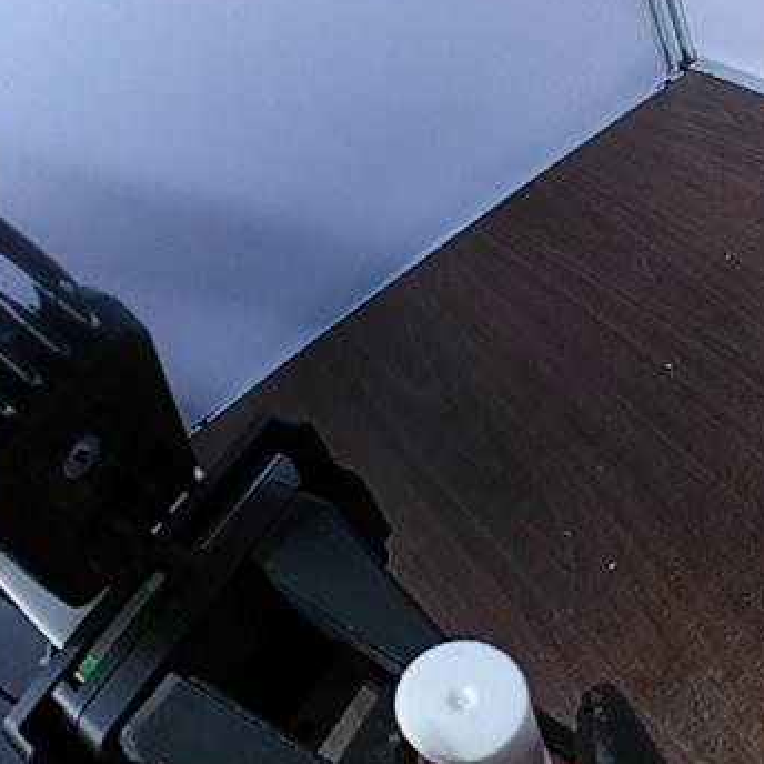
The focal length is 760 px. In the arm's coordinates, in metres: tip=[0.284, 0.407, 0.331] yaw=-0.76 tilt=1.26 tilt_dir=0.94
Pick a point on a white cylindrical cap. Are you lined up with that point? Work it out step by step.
White cylindrical cap: pixel (463, 696)
Going straight down, the gripper lands at: (497, 722)
Error right in the picture ≈ 0.003 m
Error up in the picture ≈ -0.001 m
Picture right, in the arm's axes = (cos(yaw), sin(yaw)) = (cos(-0.76), sin(-0.76)) = (0.725, -0.689)
Picture up, in the arm's axes = (-sin(yaw), cos(yaw)) = (0.689, 0.725)
Move = error right · picture right + error up · picture up = 0.003 · (0.725, -0.689) + (-0.001) · (0.689, 0.725) = (0.001, -0.003) m
Target = tip + move = (0.284, 0.407) + (0.001, -0.003) = (0.285, 0.404) m
Length of the move = √(0.001² + (-0.003)²) = 0.003 m
Lined up (within 0.02 m)? 0.003 < 0.02, so yes
